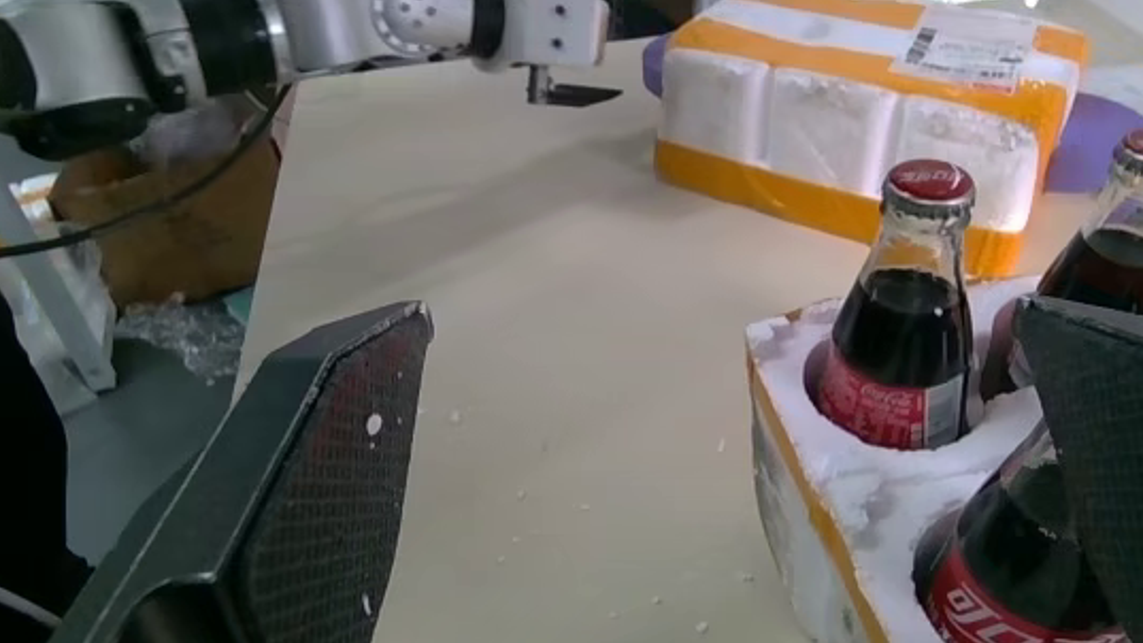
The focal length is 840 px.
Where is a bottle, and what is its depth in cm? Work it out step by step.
Position in the image: (897, 371)
Opposite edges: (887, 446), (915, 160)
Span in pixels = √((915 - 887)² + (446 - 160)²) = 287 px
Real span ≈ 8.5 cm
Distance = focal length × real span / span in pixels = 840 × 8.5 / 287 = 24.9 cm
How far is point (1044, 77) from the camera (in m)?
0.468
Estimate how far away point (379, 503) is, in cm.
8.2
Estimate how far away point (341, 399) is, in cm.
7.4
